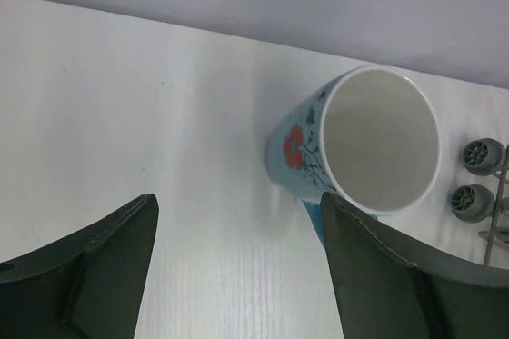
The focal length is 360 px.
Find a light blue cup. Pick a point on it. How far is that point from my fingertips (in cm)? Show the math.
Where the fingertips would meet: pixel (237, 202), depth: about 14.9 cm
Light blue cup: pixel (377, 147), depth: about 22.5 cm
Forward = object depth - fingertip depth = 22.5 - 14.9 = 7.6 cm
Right of the fingertips: about 8.9 cm
Down from the fingertips: about -2.5 cm
Total distance = sqrt(forward^2 + right^2 + down^2) = sqrt(7.6^2 + 8.9^2 + (-2.5)^2) = 12.0 cm
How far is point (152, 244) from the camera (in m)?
0.142
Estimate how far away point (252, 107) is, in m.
0.272
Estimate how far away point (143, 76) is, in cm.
24.9
